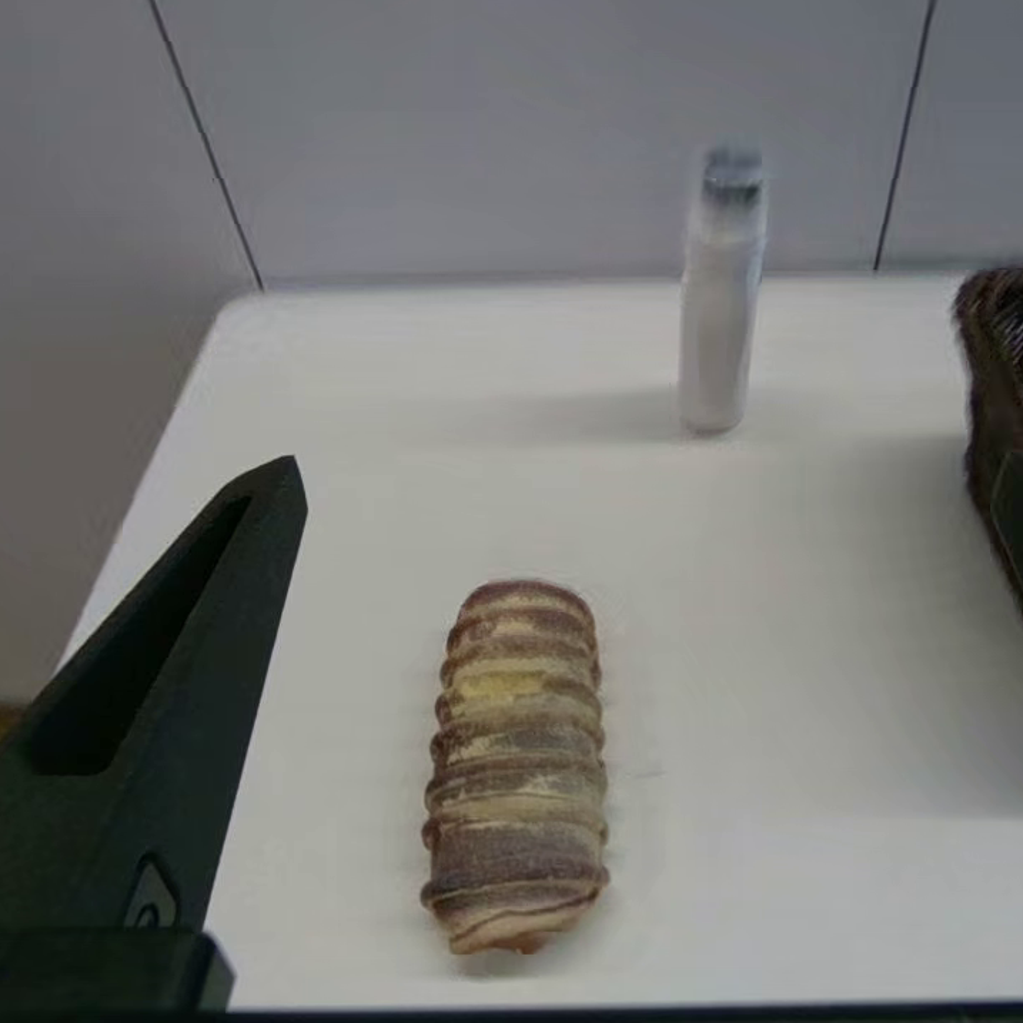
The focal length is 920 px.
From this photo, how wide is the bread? 64 mm
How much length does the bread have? 145 mm
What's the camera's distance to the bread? 325 mm
